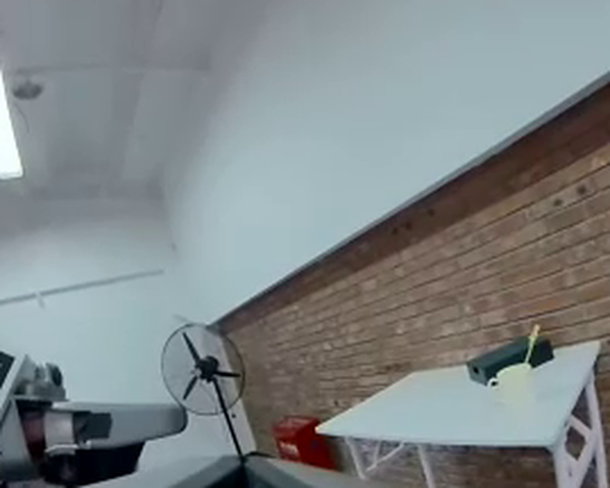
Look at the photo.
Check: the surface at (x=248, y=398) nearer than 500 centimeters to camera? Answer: yep
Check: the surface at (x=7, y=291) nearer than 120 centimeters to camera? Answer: nope
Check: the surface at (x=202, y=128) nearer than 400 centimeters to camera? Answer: yep
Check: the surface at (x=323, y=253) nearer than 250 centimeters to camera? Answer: yep
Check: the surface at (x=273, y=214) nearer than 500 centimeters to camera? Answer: yep
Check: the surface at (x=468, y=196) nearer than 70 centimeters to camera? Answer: nope
